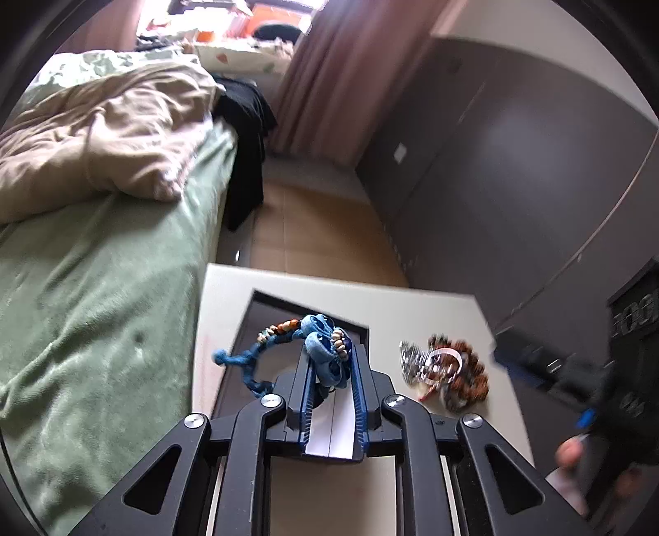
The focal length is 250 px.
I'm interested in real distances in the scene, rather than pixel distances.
range the spot at (x=244, y=161) to the spot at (x=356, y=268) - 61.0 cm
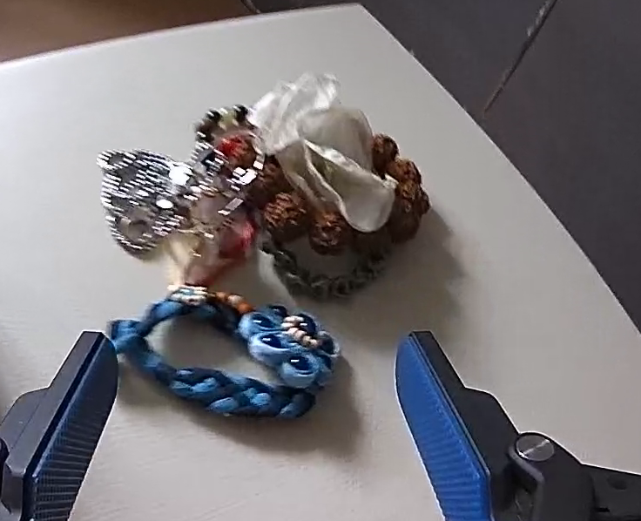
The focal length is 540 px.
range the spot at (x=558, y=201) to the spot at (x=49, y=138) - 63.2 cm
